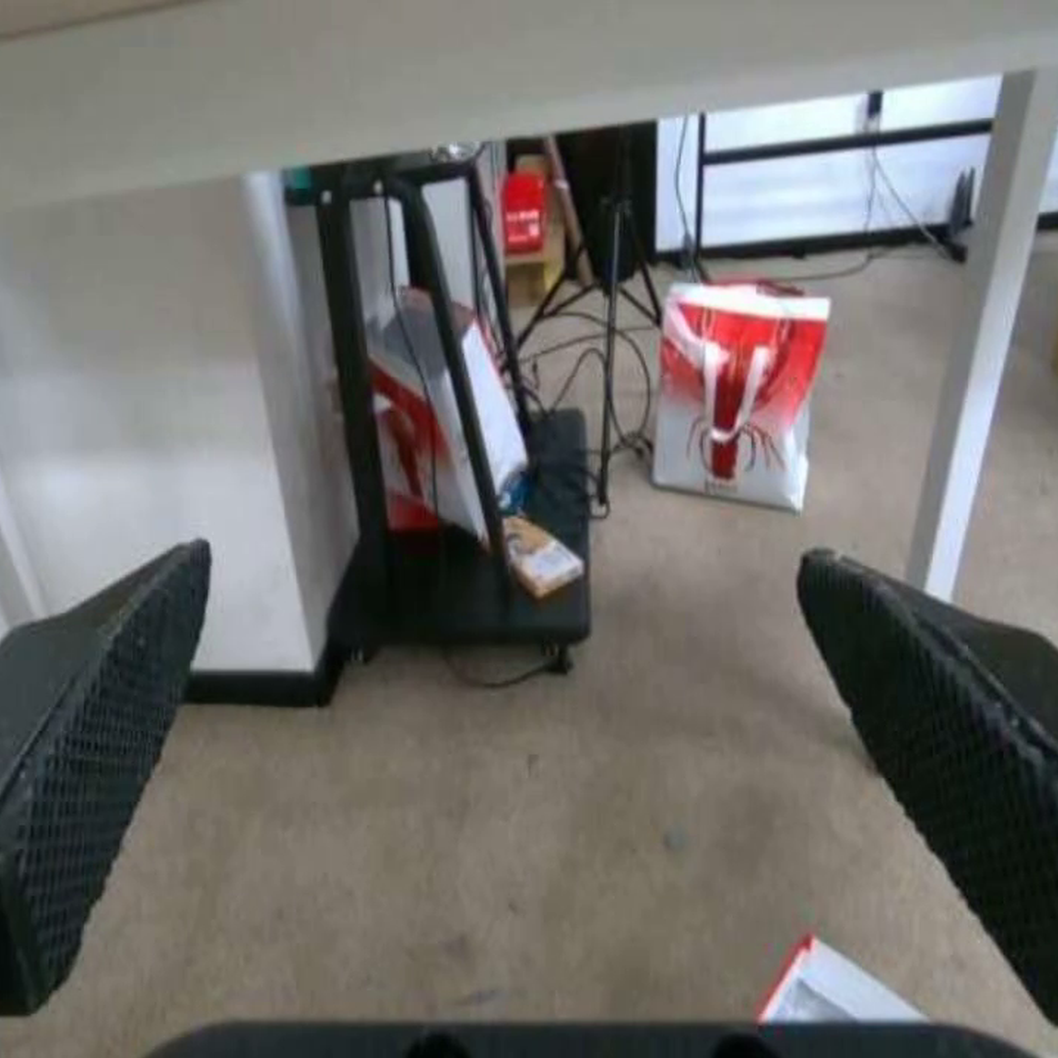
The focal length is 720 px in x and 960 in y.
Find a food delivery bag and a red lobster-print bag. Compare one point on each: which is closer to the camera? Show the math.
Food delivery bag: pixel (830, 992), depth ~ 43.4 cm
Red lobster-print bag: pixel (741, 389), depth ~ 130.6 cm
Comparison: 43.4 < 130.6
Answer: food delivery bag
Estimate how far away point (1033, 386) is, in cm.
164.4
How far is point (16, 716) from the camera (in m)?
0.077
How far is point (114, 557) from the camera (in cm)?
106.4
